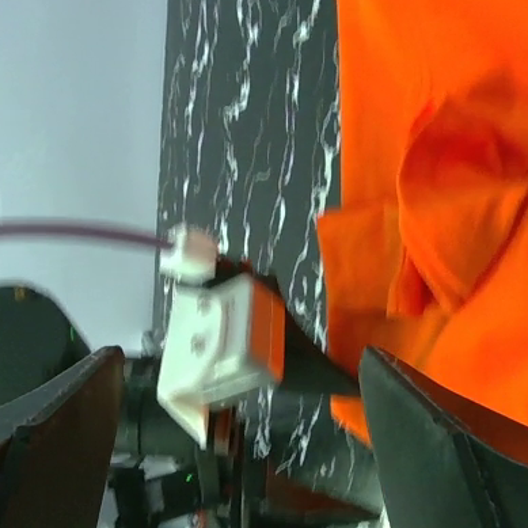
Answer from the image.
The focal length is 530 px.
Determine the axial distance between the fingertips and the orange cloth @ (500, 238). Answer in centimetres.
Around 8.2 cm forward.
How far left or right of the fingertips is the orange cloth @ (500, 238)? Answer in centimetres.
11.2 cm right, approximately.
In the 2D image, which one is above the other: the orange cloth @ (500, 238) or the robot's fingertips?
In the 2D image, the orange cloth @ (500, 238) is above the robot's fingertips.
